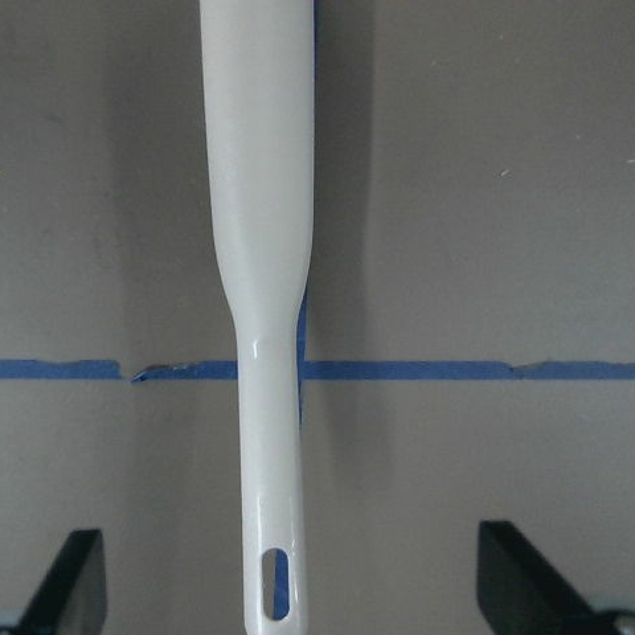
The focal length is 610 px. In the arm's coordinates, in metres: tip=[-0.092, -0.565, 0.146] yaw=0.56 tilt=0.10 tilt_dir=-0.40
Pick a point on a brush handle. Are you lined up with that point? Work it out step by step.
Brush handle: at (257, 40)
Where the gripper would land: (262, 435)
Error right in the picture ≈ 0.002 m
Error up in the picture ≈ 0.142 m
Picture right, in the arm's axes = (cos(yaw), sin(yaw)) = (cos(0.56), sin(0.56)) = (0.847, 0.531)
Picture up, in the arm's axes = (-sin(yaw), cos(yaw)) = (-0.531, 0.847)
Move = error right × picture right + error up × picture up = 0.002 × (0.847, 0.531) + 0.142 × (-0.531, 0.847) = (-0.074, 0.121) m
Goal = tip + move = (-0.092, -0.565) + (-0.074, 0.121) = (-0.166, -0.444) m
Length of the move = √((-0.074)² + 0.121²) = 0.142 m
Lined up (within 0.02 m)? 0.142 ≥ 0.02, so no
